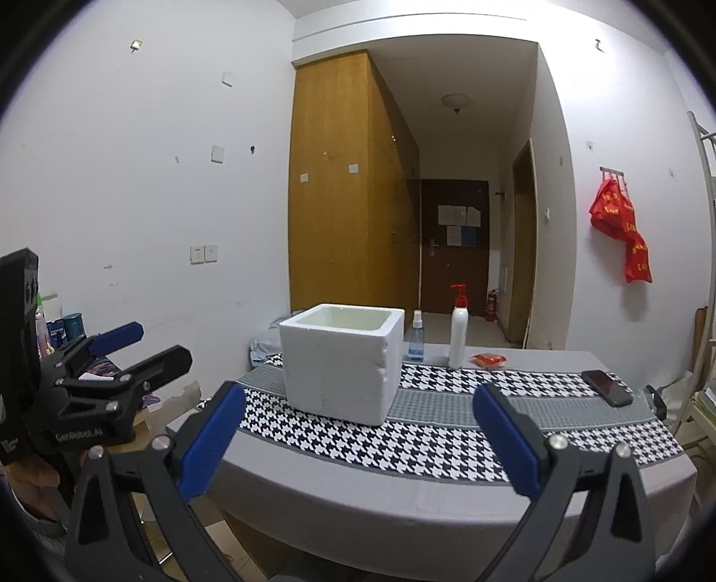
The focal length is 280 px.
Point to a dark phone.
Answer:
(607, 387)

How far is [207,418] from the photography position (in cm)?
7.9

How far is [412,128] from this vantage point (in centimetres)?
296.2

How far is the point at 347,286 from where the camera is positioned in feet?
5.802

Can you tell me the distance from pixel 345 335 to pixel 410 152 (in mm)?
3272

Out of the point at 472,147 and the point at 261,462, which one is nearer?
the point at 261,462

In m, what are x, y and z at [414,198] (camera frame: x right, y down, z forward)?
(0.727, -1.384, 3.344)

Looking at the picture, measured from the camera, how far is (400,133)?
2.424m

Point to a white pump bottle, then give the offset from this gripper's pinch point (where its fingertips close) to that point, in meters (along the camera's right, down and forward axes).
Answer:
(459, 329), offset (0.228, 0.020, 0.462)

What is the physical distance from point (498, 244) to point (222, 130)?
3.710 m

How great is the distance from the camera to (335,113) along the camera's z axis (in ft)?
5.059

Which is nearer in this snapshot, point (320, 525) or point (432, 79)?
point (320, 525)

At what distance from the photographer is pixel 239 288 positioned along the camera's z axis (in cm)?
143.9

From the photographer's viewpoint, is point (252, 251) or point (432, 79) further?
point (432, 79)

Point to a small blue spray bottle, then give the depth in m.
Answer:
(415, 338), 0.663 m

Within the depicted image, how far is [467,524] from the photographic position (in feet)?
0.701

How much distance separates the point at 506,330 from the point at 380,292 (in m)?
1.847

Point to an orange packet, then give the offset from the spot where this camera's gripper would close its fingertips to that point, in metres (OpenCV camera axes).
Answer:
(488,359), offset (0.314, 0.097, 0.474)

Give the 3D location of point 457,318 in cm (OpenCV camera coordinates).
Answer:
(22.4, 3.1, 59.2)

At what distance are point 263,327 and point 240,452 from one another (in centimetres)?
140.0

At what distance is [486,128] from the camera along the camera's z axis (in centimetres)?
264.3
